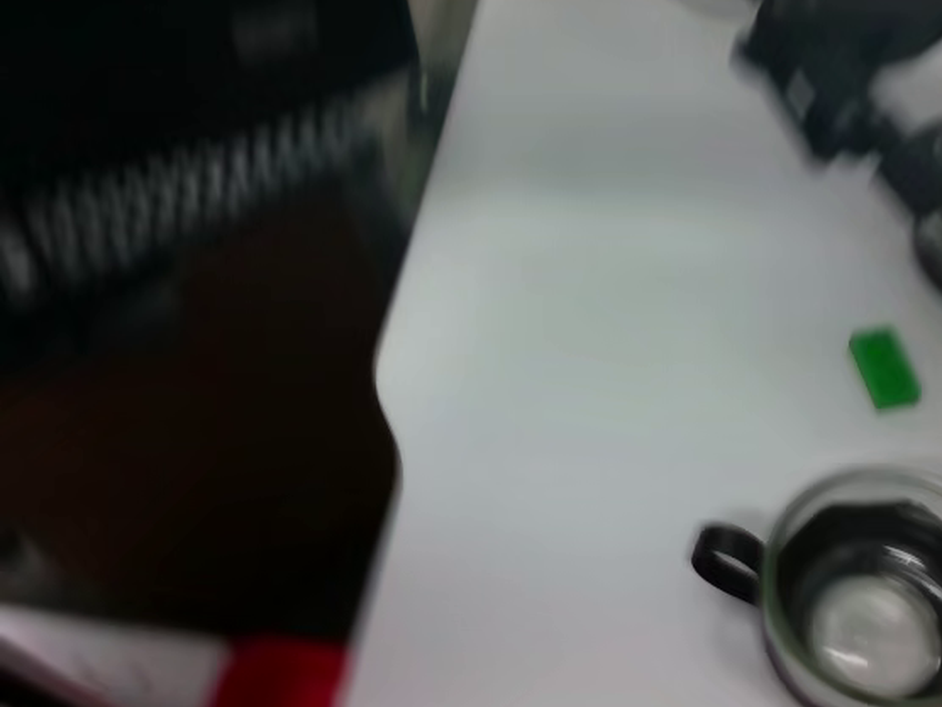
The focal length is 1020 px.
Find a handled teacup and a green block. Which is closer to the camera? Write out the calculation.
Handled teacup: at (883, 614), depth ≈ 34.4 cm
Green block: at (883, 368), depth ≈ 40.1 cm
Depths: 34.4 < 40.1
Closer: handled teacup
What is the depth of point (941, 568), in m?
0.339
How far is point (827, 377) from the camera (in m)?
0.403
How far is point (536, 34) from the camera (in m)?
0.568
